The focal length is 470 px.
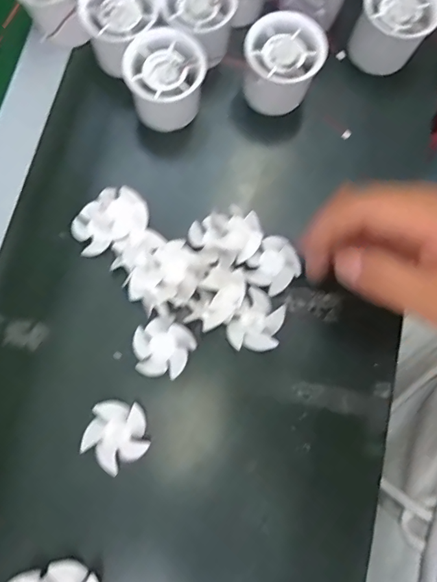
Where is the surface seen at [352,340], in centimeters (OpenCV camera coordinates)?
(9.7, 3.4, 35.1)

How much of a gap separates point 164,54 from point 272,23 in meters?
0.082

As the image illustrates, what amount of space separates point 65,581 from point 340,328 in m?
0.242

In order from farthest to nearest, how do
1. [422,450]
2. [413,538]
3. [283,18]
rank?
[422,450] > [413,538] > [283,18]

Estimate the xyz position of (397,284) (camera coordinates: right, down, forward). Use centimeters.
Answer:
(9.7, -0.5, 26.2)

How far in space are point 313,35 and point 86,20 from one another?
165 millimetres

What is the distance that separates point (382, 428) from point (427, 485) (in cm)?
8.2

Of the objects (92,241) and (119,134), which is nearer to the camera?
(92,241)

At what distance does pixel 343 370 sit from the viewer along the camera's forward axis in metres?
0.348

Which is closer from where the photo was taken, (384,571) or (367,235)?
(367,235)

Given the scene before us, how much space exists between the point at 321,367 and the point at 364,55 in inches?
10.29

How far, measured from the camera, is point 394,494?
388mm

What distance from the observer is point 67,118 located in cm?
37.2

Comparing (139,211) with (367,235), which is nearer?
(367,235)

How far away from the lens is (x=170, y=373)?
1.100 feet

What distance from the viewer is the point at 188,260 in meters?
0.331

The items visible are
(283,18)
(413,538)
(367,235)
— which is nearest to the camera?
(367,235)

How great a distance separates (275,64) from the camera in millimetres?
336

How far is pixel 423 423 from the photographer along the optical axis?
427mm

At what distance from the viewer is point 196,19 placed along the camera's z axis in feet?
1.100

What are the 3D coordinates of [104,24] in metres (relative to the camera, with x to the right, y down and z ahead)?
(-0.085, -0.199, 0.334)

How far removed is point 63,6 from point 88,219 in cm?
15.7

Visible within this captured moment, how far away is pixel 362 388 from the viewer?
347 millimetres
